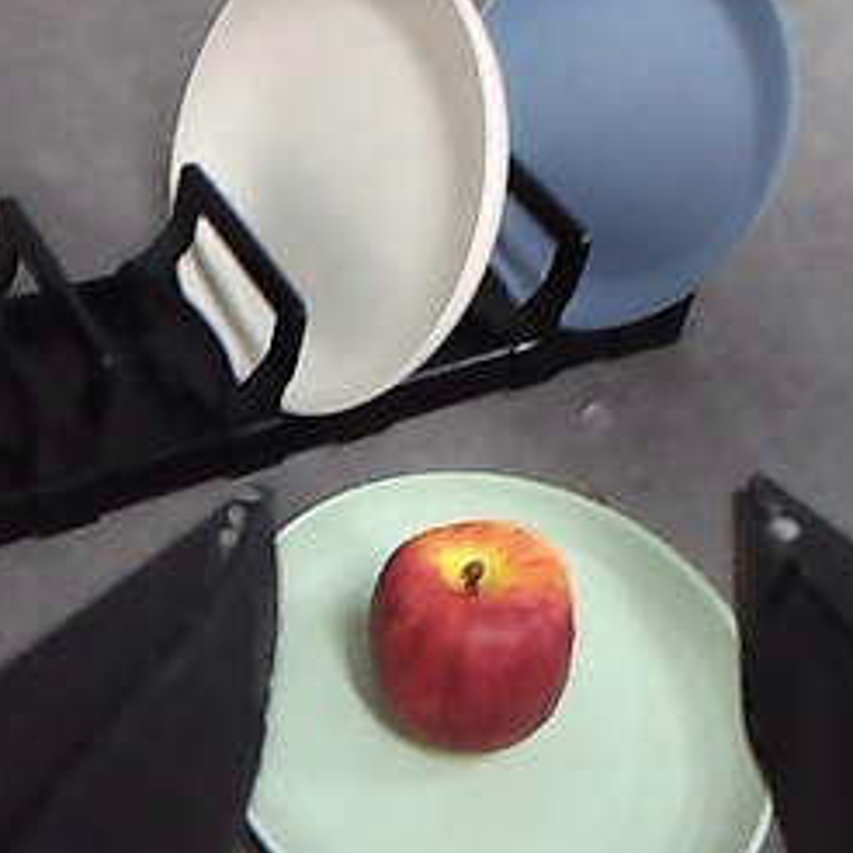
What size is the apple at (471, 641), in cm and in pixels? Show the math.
True size ≈ 7.6 cm
Opposite edges: (471, 521), (471, 750)
Size in pixels = 750 − 521 = 229 px
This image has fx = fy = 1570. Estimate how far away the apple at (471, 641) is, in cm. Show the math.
Distance = focal length × true size ÷ size in pixels = 1570 × 7.6 ÷ 229 = 52.1 cm
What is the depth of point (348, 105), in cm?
66.3
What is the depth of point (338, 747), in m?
0.540
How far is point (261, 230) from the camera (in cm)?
68.4
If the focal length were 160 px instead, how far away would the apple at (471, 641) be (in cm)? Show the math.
Distance = focal length × true size ÷ size in pixels = 160 × 7.6 ÷ 229 = 5.3 cm
